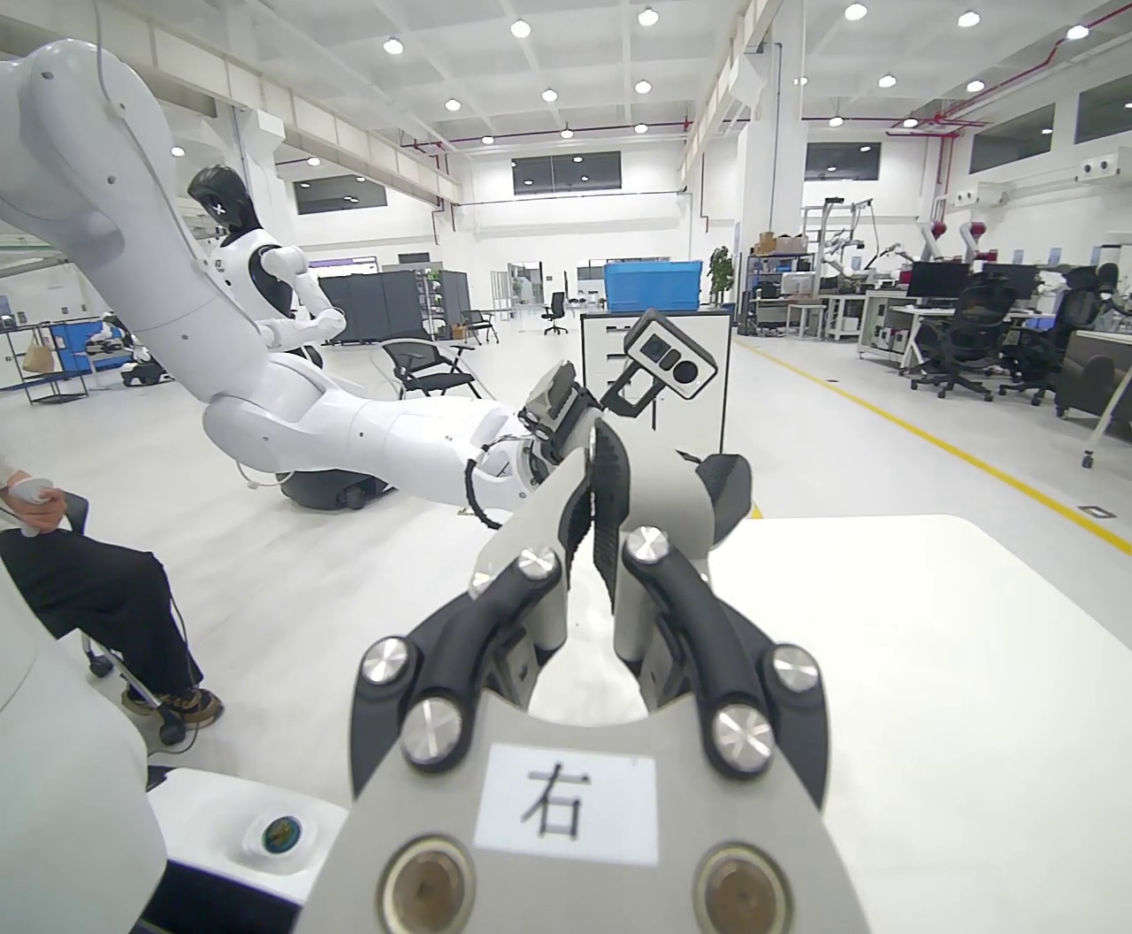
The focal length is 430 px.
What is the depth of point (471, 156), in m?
6.352
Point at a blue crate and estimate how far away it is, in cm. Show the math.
Pixel: (634, 287)
Endpoints: (606, 288), (700, 285)
Size in pixels = √((700 - 606)² + (288 - 285)²) = 94 px
Physical size ≈ 44.8 cm
Depth = focal length × physical size / size in pixels = 430 × 44.8 / 94 = 204.9 cm
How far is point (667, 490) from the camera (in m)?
0.098
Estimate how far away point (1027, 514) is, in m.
1.771
